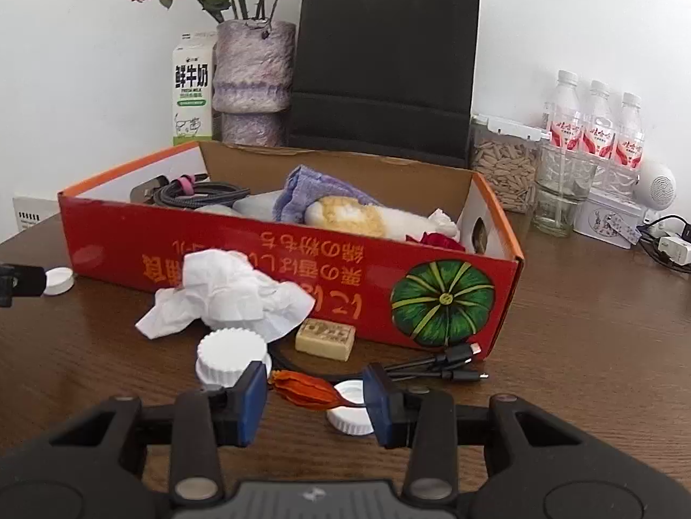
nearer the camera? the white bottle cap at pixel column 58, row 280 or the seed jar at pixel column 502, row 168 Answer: The white bottle cap.
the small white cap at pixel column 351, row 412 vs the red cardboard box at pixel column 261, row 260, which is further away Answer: The red cardboard box.
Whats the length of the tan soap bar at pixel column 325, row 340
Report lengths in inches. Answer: 1.3 in.
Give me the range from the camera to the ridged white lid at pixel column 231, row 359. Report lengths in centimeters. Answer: 19.8 cm.
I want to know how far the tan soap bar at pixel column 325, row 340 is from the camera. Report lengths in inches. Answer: 8.9 in.
